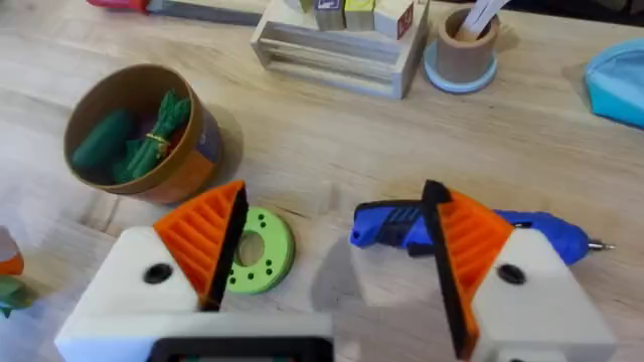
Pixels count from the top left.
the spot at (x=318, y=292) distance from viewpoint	36.8 centimetres
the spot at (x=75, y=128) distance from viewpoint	37.7 centimetres
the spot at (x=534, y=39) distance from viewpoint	42.7 centimetres
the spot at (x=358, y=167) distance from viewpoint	40.8 centimetres
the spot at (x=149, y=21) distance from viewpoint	54.9 centimetres
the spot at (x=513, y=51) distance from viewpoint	42.7 centimetres
